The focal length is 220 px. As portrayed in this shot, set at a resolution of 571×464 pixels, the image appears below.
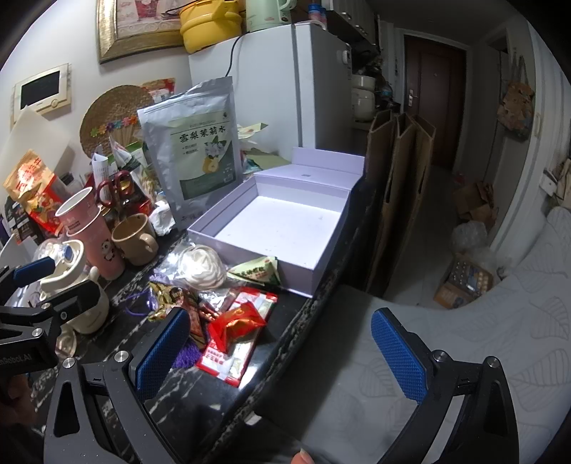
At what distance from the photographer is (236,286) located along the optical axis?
1.029 feet

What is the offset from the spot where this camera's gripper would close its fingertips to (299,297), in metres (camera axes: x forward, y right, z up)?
(0.173, 0.025, -0.040)

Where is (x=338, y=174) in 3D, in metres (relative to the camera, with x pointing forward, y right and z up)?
(0.543, 0.150, 0.182)

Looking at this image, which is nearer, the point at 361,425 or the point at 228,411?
the point at 228,411

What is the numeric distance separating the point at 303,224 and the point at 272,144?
39.2 centimetres

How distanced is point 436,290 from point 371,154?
0.987 metres

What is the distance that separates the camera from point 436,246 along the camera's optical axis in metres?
1.344

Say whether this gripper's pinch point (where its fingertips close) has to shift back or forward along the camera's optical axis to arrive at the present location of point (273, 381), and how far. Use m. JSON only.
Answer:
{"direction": "forward", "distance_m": 0.106}

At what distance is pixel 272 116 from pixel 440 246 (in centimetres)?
149.1

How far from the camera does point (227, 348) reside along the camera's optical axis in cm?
22.9

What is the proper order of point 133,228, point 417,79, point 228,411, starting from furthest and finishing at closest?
point 417,79 → point 133,228 → point 228,411

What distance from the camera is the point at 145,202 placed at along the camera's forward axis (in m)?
0.417

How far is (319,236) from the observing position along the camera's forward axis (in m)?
0.391

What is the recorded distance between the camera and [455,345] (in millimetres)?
327

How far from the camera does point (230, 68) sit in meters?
0.511

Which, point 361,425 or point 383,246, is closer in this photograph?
point 361,425

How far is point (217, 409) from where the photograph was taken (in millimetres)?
188

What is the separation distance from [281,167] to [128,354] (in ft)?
1.878

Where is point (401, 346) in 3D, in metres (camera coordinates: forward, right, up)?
(0.073, 0.049, -0.042)

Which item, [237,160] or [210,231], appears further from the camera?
[237,160]

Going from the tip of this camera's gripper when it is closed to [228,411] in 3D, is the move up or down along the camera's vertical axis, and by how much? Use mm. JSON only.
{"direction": "down", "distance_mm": 151}

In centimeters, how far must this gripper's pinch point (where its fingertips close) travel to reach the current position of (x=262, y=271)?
15.6

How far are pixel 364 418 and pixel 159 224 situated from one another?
603mm

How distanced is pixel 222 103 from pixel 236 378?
0.458m

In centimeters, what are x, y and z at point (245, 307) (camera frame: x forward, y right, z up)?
(25.4, -4.3, -7.7)

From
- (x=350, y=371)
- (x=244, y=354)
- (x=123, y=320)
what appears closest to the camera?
(x=244, y=354)

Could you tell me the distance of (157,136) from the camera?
0.310m
